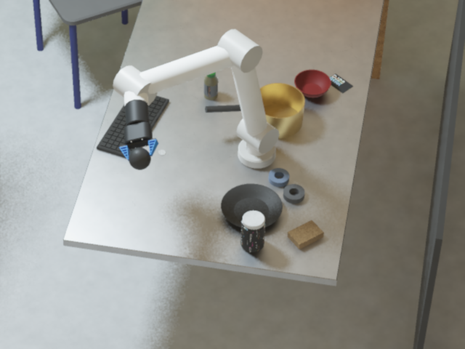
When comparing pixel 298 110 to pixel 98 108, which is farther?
pixel 98 108

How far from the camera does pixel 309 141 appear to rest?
5286 mm

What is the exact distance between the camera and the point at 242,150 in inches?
204.78

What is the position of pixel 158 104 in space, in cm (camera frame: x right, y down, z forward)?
(-24.9, -23.5, 536.7)

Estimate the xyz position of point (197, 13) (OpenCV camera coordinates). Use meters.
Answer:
(-0.126, -0.574, 5.722)

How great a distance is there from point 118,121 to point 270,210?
0.626 meters

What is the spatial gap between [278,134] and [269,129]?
59 millimetres

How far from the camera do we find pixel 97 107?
630.9 cm

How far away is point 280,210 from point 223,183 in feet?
0.736

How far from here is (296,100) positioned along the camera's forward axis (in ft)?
17.559

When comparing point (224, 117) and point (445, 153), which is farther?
point (224, 117)

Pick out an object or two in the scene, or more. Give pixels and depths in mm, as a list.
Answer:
- bowl [312,83]: 5475 mm

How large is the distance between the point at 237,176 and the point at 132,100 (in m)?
0.528

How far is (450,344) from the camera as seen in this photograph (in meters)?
5.535

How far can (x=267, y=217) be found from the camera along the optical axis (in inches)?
198.38

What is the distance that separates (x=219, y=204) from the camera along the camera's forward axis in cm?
508.0

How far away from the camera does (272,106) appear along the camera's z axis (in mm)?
5392
